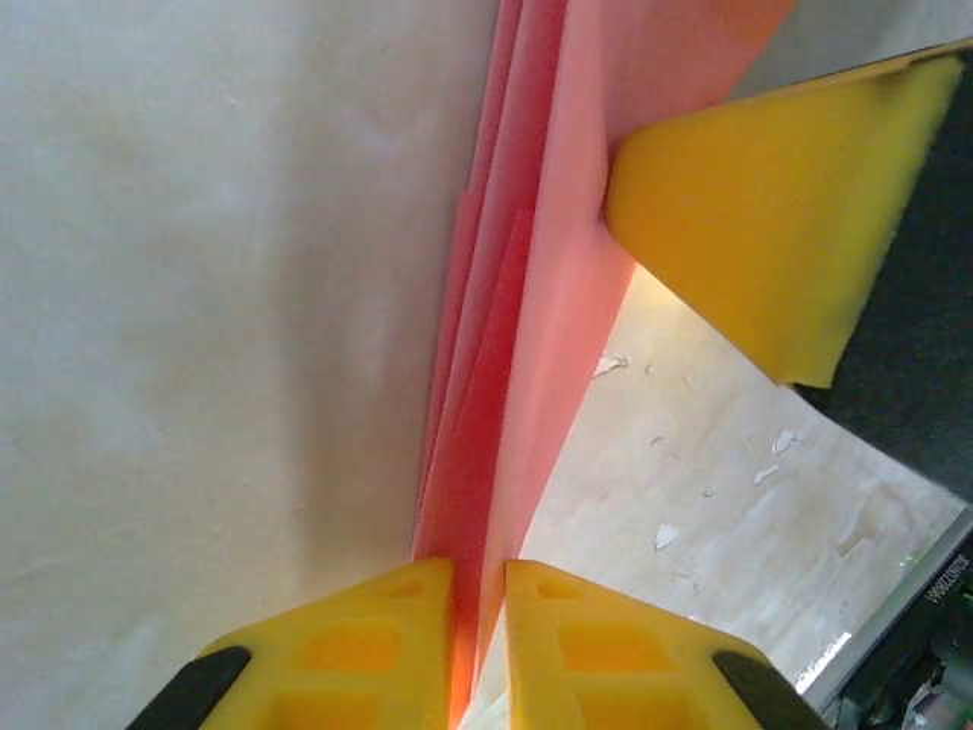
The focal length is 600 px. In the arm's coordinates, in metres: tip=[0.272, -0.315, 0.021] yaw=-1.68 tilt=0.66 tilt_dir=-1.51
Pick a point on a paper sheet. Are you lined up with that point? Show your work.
Paper sheet: pixel (593, 69)
Going straight down, the gripper lands at: (481, 588)
Offset right in the image ≈ 0.017 m
Offset up in the image ≈ 0.074 m
Image right, in the arm's axes = (cos(yaw), sin(yaw)) = (cos(-1.68), sin(-1.68)) = (-0.109, -0.994)
Image up, in the arm's axes = (-sin(yaw), cos(yaw)) = (0.994, -0.109)
Move = offset right × image right + offset up × image up = 0.017 × (-0.109, -0.994) + 0.074 × (0.994, -0.109) = (0.072, -0.025) m
New position = tip + move = (0.272, -0.315) + (0.072, -0.025) = (0.344, -0.340) m
Length of the move = √(0.072² + (-0.025)²) = 0.076 m
Lined up (within 0.02 m)? 0.076 ≥ 0.02, so no
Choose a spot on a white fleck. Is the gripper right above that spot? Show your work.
White fleck: pixel (666, 533)
Going straight down, the gripper lands at: (481, 588)
Offset right in the image ≈ 0.057 m
Offset up in the image ≈ -0.017 m (measured parallel to the ground, though from here the point appears above the landing spot)
Image right, in the arm's axes = (cos(yaw), sin(yaw)) = (cos(-1.68), sin(-1.68)) = (-0.109, -0.994)
Image up, in the arm's axes = (-sin(yaw), cos(yaw)) = (0.994, -0.109)
Move = offset right × image right + offset up × image up = 0.057 × (-0.109, -0.994) + (-0.017) × (0.994, -0.109) = (-0.023, -0.055) m
New position = tip + move = (0.272, -0.315) + (-0.023, -0.055) = (0.249, -0.370) m
Length of the move = √((-0.023)² + (-0.055)²) = 0.060 m
Lined up (within 0.02 m)? 0.060 ≥ 0.02, so no
